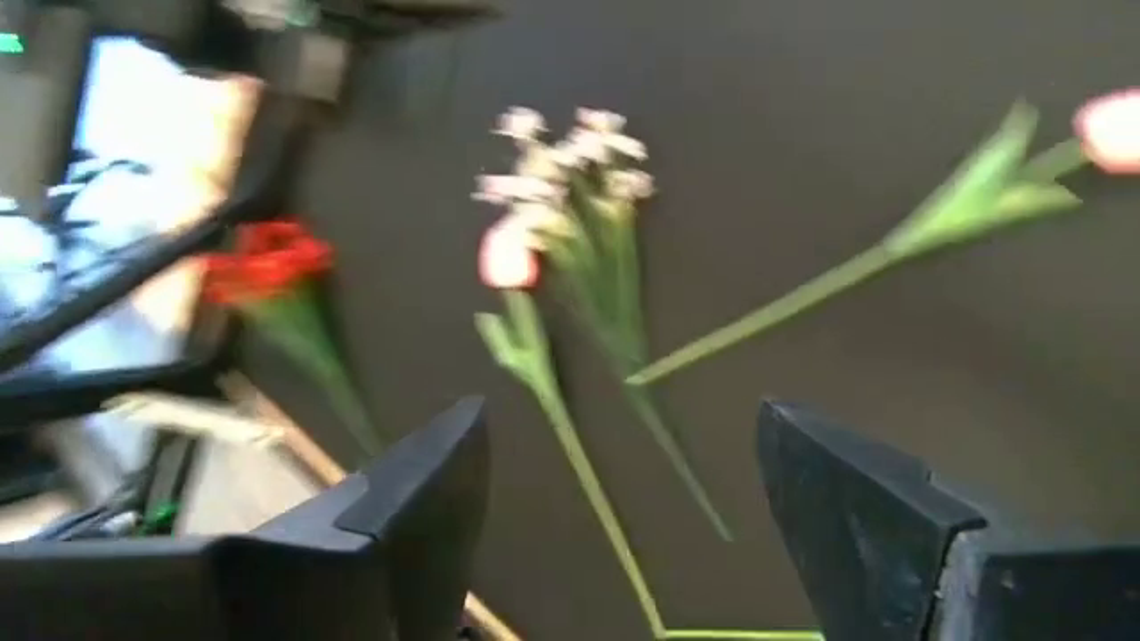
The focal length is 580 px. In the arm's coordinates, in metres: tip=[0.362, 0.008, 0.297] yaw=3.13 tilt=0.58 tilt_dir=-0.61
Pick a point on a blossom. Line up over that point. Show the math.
Blossom: at (1107, 121)
Where the gripper would land: (819, 328)
Gap right in the picture: about 0.142 m
Gap up in the picture: about 0.115 m
Picture right, in the arm's axes = (cos(yaw), sin(yaw)) = (cos(3.13), sin(3.13)) = (-1.000, 0.012)
Picture up, in the arm's axes = (-sin(yaw), cos(yaw)) = (-0.012, -1.000)
Move = gap right * picture right + gap up * picture up = 0.142 * (-1.000, 0.012) + 0.115 * (-0.012, -1.000) = (-0.143, -0.113) m
Goal = tip + move = (0.362, 0.008) + (-0.143, -0.113) = (0.219, -0.105) m
Length of the move = sqrt((-0.143)^2 + (-0.113)^2) = 0.182 m
Lined up already (within 0.02 m)? 0.182 >= 0.02, so no
